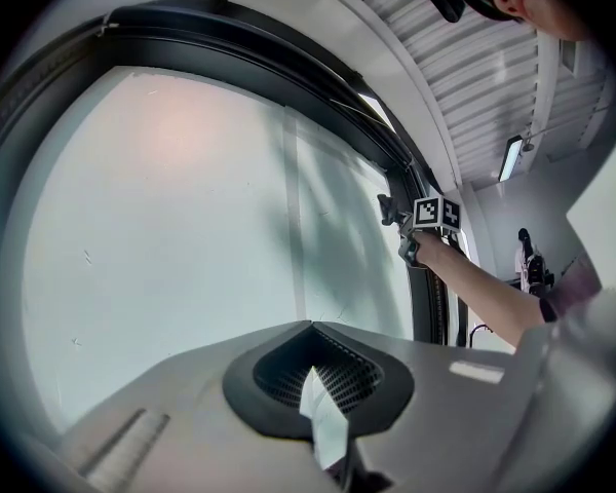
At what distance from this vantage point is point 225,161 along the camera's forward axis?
178 mm

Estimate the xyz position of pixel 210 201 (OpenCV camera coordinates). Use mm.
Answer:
(-112, -52, 159)

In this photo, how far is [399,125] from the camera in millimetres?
1043

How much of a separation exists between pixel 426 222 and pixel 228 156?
36.5 cm

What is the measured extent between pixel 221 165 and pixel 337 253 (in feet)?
0.720

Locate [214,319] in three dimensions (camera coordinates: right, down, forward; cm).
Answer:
(-9.6, 7.5, 13.6)

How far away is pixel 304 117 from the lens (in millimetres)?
302

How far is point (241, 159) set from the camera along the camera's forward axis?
0.632 feet

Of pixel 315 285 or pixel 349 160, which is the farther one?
pixel 349 160

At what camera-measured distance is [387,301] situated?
1.082 ft

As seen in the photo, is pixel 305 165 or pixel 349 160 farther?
pixel 349 160

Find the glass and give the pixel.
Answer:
(186,221)

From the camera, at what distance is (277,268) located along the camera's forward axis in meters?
0.193

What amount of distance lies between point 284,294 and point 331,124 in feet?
1.313

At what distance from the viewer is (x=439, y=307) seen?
0.344m

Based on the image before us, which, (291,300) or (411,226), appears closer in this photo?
(291,300)

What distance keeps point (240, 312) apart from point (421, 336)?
0.490 m

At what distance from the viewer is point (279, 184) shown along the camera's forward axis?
0.730ft
